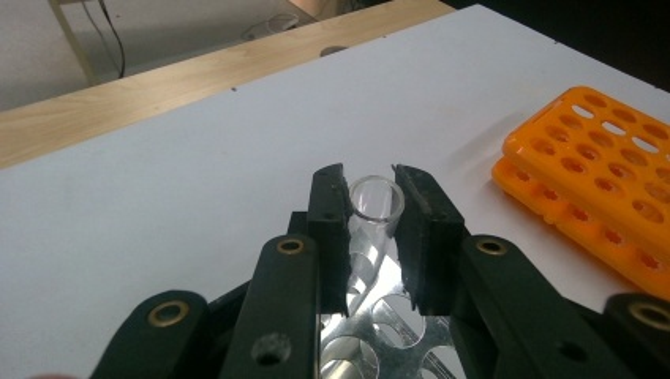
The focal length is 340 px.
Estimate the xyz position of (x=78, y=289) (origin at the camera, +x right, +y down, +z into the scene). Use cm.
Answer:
(-14.1, 5.6, 18.7)

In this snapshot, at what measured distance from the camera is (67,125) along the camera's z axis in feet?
0.968

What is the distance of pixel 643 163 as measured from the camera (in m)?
0.229

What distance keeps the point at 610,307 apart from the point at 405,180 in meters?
0.051

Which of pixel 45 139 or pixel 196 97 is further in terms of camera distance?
pixel 196 97

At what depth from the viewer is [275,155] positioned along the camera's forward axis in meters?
0.267

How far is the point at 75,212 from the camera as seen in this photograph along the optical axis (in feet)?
0.718

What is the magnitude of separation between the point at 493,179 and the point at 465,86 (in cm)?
14.5

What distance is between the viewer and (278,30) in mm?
1715

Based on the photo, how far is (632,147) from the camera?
0.235m

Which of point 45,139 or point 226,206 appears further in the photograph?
point 45,139

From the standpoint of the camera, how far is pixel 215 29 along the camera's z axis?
1.677 meters

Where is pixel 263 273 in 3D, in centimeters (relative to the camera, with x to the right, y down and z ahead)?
(-1.3, 1.6, 6.4)

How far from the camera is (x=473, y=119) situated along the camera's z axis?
319mm

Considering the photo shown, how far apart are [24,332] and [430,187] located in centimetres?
21.1

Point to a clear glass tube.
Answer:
[376,199]

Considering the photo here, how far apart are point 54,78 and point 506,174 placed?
1707mm

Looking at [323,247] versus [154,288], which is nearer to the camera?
[323,247]
